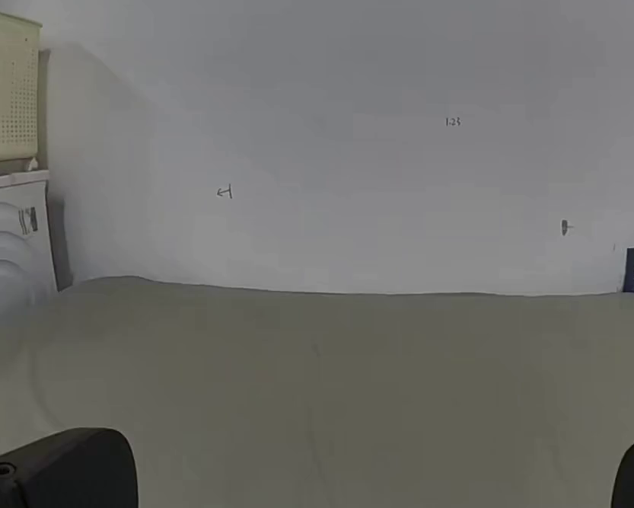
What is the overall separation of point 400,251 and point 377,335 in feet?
1.213

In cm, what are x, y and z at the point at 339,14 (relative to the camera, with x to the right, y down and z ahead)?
(4.7, -65.7, 106.6)

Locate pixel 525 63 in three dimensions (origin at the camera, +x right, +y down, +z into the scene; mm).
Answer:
(557, -523, 1006)

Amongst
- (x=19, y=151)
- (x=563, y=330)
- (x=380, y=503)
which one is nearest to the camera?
(x=380, y=503)

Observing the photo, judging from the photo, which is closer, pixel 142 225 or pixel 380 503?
pixel 380 503

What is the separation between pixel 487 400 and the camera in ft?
1.953

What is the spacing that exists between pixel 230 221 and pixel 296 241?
20.5cm

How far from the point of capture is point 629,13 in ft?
2.950

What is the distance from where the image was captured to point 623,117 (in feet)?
3.217

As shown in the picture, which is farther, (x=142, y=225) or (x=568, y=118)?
(x=142, y=225)

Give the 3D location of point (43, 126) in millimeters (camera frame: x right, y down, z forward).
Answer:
(-992, -437, 1316)

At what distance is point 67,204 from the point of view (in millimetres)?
1361

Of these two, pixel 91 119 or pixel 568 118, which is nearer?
pixel 568 118

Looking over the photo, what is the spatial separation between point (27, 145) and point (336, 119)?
3.317ft

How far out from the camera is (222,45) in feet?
3.749

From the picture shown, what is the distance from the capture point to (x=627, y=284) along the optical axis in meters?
1.078

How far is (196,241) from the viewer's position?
4.243ft

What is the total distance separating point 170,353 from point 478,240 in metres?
0.838

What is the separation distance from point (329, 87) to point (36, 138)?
99.0cm

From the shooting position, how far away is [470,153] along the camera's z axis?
1091mm

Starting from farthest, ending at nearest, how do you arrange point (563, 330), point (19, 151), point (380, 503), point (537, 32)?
point (19, 151) > point (537, 32) > point (563, 330) > point (380, 503)

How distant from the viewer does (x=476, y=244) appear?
3.739ft

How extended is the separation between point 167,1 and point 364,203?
87.6 cm
